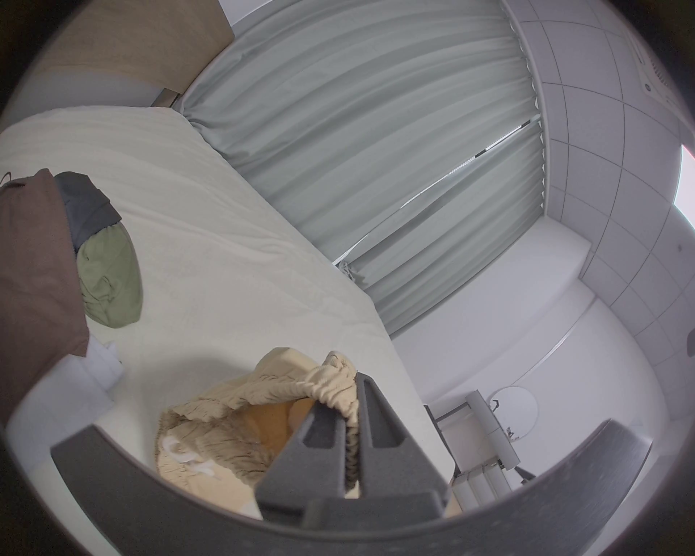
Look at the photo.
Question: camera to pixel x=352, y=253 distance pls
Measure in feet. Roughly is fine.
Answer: 5 feet

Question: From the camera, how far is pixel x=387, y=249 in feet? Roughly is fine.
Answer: 5 feet

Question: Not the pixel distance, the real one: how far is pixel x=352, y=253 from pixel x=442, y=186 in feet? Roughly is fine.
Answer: 3 feet

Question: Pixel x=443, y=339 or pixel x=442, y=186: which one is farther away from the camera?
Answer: pixel x=443, y=339

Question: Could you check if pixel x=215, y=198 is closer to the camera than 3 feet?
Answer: yes

